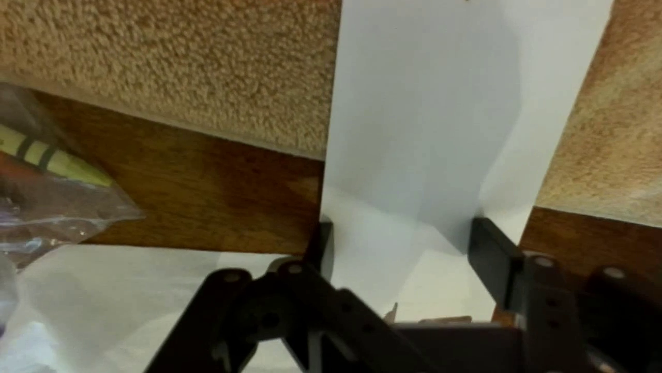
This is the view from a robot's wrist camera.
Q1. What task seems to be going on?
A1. The gripper seems to be picking up or placing a white, paper-like sheet.

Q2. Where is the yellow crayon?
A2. The yellow crayon is in a clear plastic bag on the left.

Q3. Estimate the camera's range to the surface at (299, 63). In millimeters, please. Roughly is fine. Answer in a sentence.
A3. The surface at (299, 63) appears at a camera distance of 133 mm.

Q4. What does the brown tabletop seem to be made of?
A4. Wood, or a wood-look material

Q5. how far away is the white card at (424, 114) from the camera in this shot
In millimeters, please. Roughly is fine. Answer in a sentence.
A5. The white card at (424, 114) has a depth from the camera of 148 mm.

